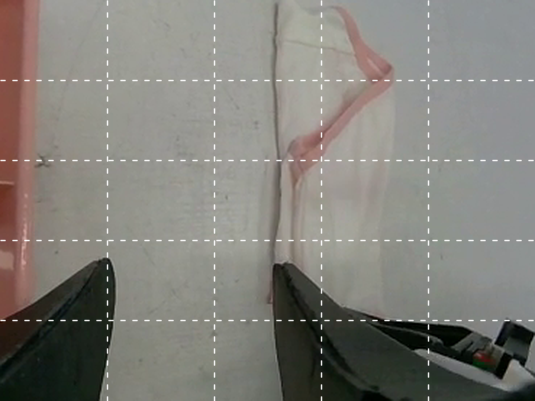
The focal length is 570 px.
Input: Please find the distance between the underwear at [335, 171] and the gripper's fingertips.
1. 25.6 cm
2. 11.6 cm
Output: 1
